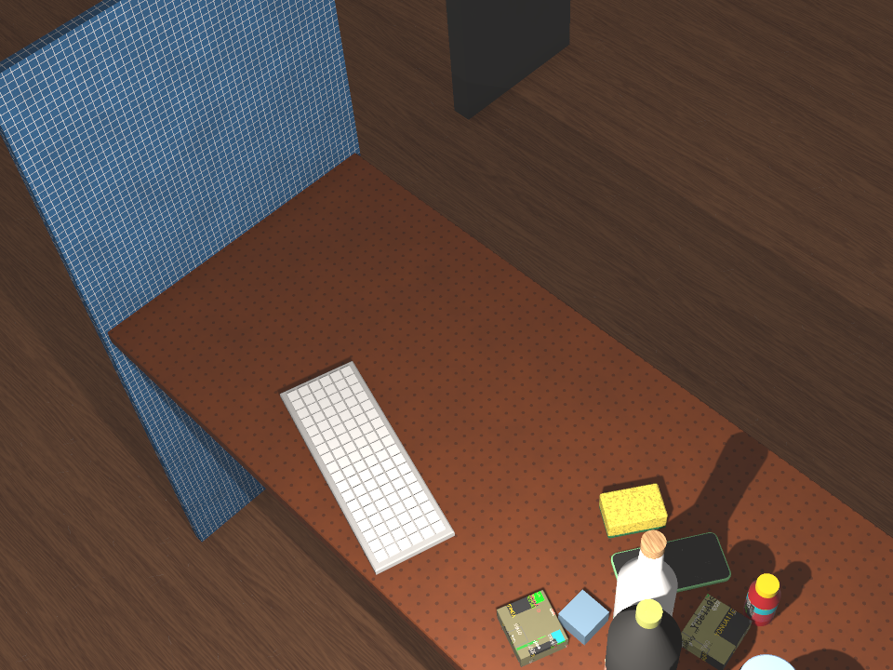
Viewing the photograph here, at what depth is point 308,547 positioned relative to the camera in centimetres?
268.8

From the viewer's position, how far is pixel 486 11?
3.21 meters

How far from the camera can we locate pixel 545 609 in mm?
1726

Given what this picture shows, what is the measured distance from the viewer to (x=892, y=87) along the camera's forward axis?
3.42 meters

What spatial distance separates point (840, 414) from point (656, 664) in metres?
1.51

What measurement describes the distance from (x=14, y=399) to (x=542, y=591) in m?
1.71

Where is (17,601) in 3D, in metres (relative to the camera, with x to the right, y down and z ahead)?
(-0.921, 0.572, 2.655)

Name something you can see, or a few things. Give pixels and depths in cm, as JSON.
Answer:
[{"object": "box", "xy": [714, 632], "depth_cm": 169.2}]

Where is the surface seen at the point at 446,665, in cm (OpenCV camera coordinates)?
(-0.1, 67.1, 251.0)

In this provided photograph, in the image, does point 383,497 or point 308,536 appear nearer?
point 383,497

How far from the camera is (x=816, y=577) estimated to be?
69.28 inches

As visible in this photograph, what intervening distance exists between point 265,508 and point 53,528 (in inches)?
18.71

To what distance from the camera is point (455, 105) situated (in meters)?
3.44

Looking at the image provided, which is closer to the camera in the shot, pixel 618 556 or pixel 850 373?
pixel 618 556

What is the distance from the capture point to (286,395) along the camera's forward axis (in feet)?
6.52

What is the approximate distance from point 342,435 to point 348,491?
102mm

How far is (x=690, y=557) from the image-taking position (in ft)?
5.84

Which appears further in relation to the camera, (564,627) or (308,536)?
(308,536)
